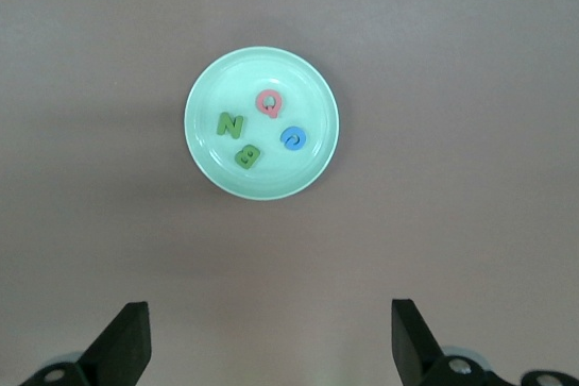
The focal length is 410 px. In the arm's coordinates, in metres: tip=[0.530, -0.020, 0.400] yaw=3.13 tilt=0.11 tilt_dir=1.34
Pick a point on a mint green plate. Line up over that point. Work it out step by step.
Mint green plate: pixel (275, 72)
Where the gripper would land: (293, 137)
Error right in the image ≈ -0.022 m
Error up in the image ≈ 0.085 m
Image right, in the arm's axes = (cos(yaw), sin(yaw)) = (cos(3.13), sin(3.13)) = (-1.000, 0.012)
Image up, in the arm's axes = (-sin(yaw), cos(yaw)) = (-0.012, -1.000)
Move = error right * image right + error up * image up = -0.022 * (-1.000, 0.012) + 0.085 * (-0.012, -1.000) = (0.021, -0.085) m
Target = tip + move = (0.530, -0.020) + (0.021, -0.085) = (0.551, -0.105) m
Distance to move = sqrt(0.021^2 + (-0.085)^2) = 0.088 m
Lined up before moving (within 0.02 m)? 0.088 >= 0.02, so no
